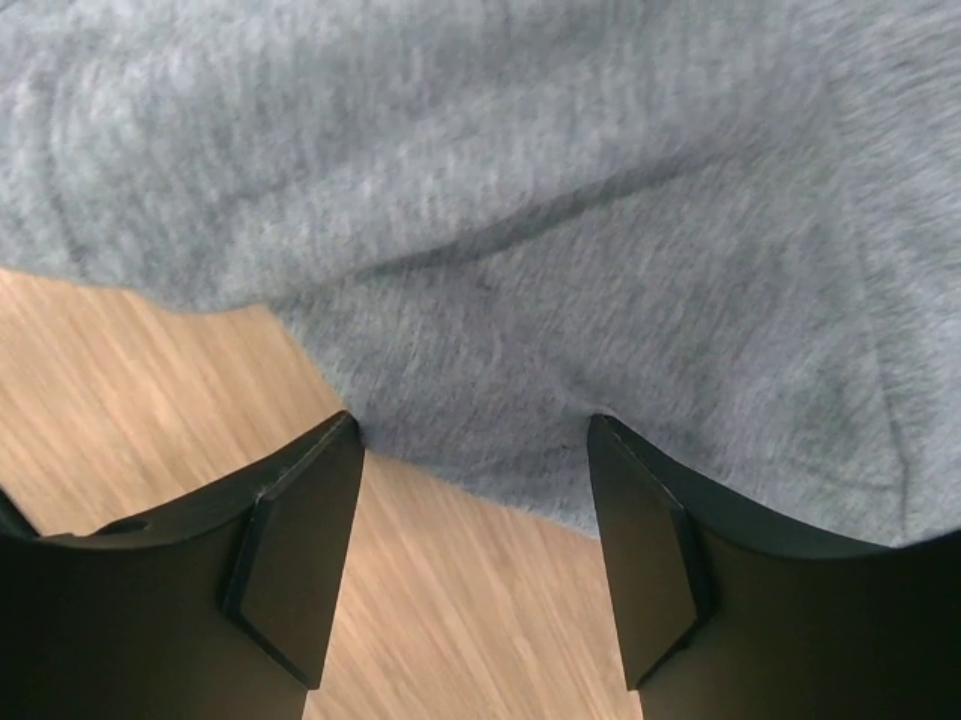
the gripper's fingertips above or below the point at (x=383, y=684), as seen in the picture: above
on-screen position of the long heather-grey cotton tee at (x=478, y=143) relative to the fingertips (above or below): above
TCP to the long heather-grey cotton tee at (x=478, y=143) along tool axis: 1.8 centimetres
